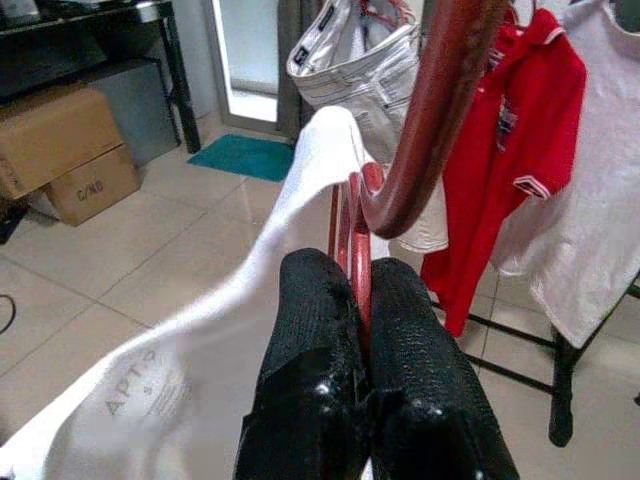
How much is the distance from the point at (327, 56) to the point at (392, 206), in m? 0.804 m
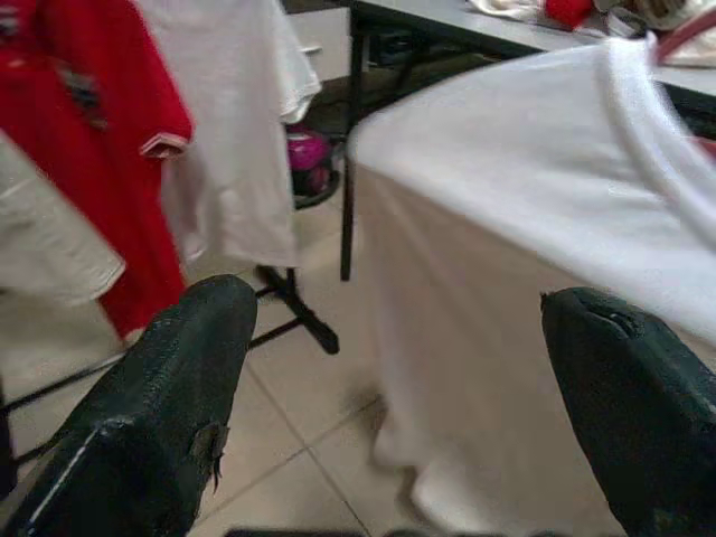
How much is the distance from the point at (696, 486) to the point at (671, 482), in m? 0.003 m
